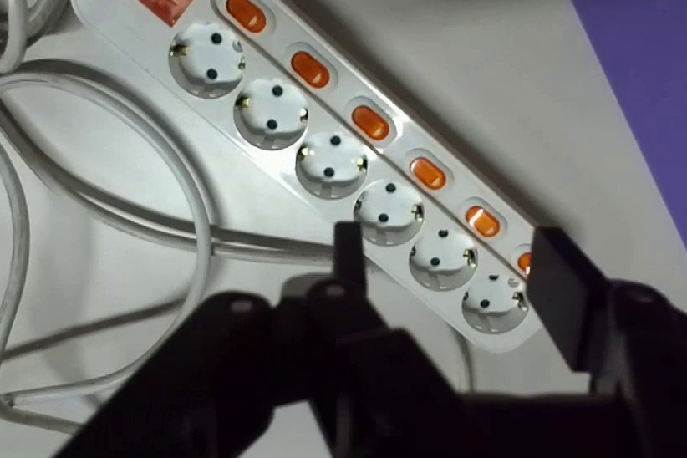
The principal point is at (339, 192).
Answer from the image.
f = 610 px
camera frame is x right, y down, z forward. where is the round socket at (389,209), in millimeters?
(29, 10, 348)
